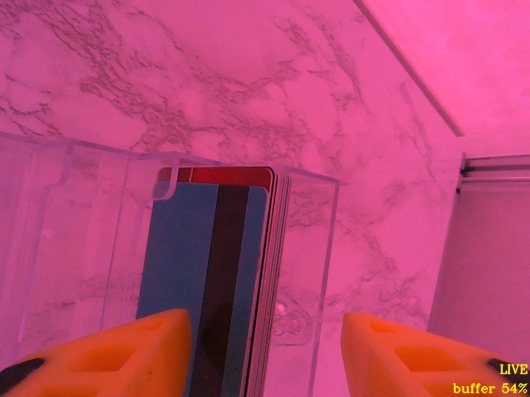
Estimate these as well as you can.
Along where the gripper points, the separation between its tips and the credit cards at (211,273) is 0.7 cm.
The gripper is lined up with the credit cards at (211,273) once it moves 1.6 cm left and 1.3 cm up.
